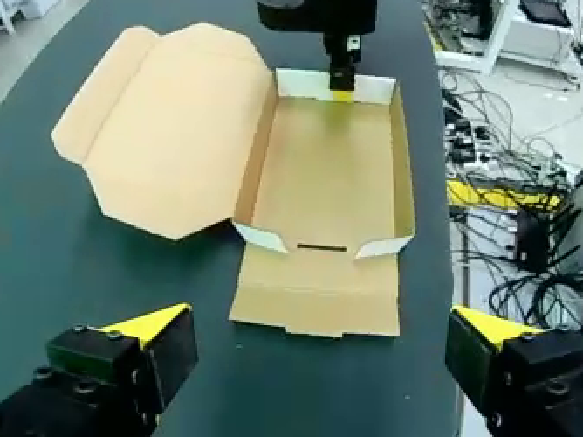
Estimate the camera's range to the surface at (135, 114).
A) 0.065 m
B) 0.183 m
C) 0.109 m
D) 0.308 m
D) 0.308 m
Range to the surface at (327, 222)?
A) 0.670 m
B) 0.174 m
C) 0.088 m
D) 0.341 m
D) 0.341 m
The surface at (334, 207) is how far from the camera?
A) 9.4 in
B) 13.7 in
B) 13.7 in
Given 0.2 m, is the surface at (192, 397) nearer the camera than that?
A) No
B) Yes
A) No
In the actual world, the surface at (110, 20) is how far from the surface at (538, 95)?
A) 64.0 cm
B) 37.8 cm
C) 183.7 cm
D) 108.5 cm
C) 183.7 cm
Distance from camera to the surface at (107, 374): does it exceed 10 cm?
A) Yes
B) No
B) No
